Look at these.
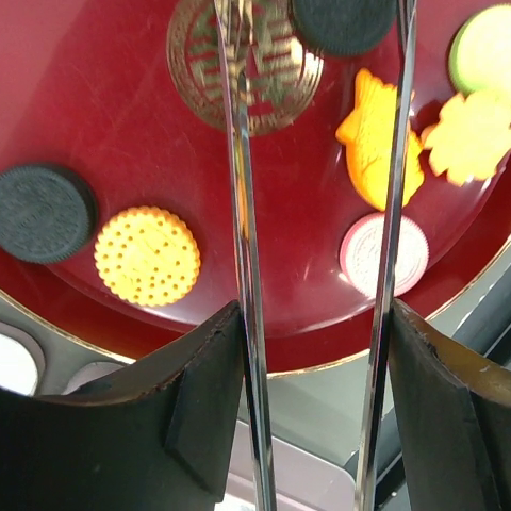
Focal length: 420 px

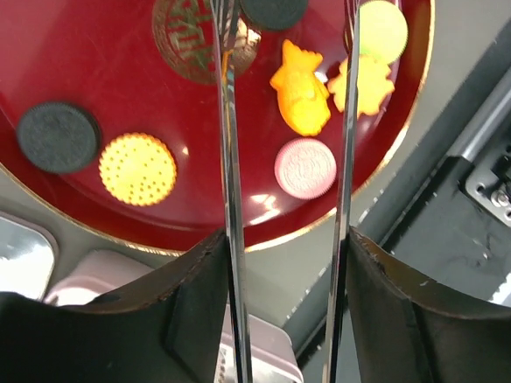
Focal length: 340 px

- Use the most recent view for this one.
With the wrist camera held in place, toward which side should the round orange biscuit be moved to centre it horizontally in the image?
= right
